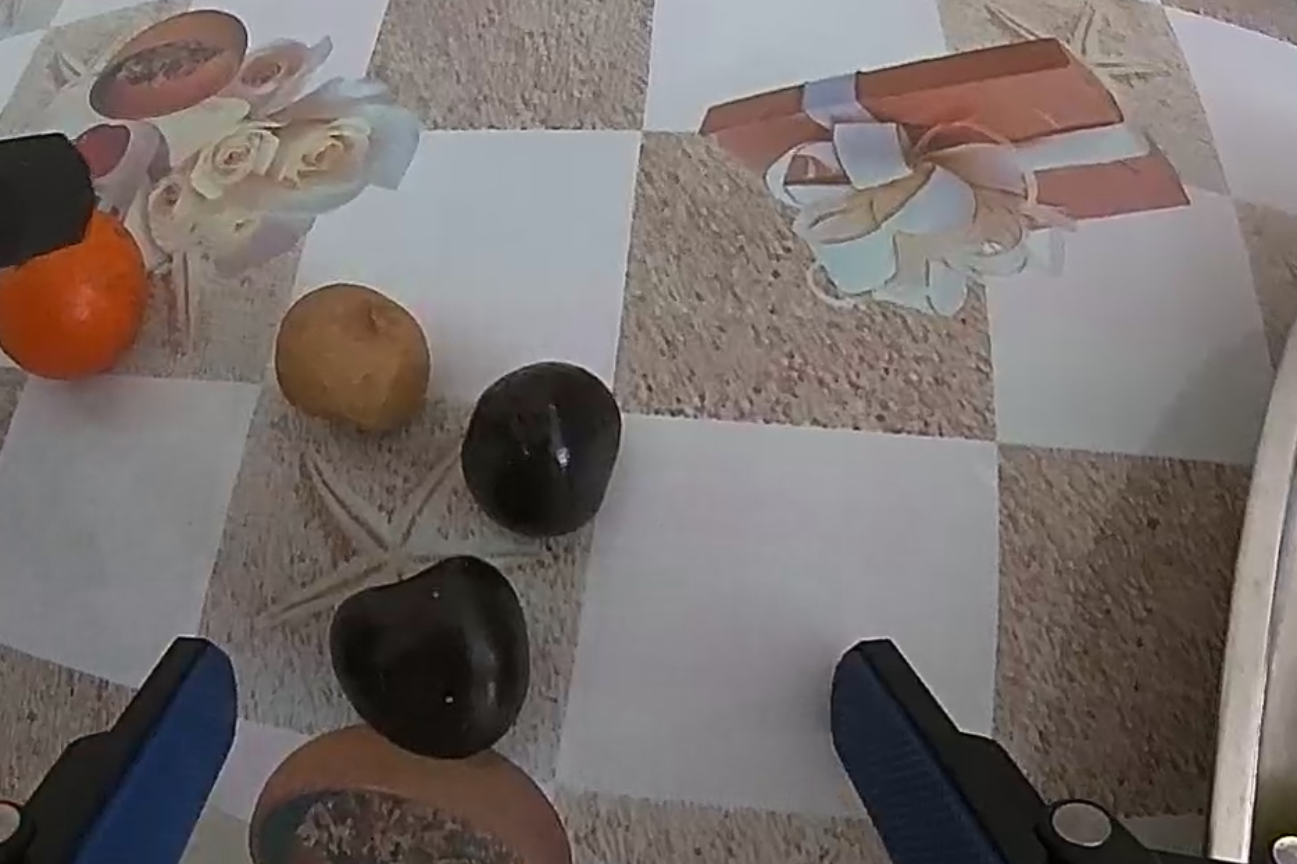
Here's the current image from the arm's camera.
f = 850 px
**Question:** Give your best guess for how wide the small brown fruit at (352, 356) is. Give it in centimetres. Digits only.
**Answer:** 2.7

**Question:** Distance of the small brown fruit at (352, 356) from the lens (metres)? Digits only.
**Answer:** 0.135

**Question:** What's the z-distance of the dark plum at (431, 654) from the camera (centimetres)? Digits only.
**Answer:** 11.2

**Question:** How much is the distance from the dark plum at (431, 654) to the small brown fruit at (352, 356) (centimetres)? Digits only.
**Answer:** 5.0

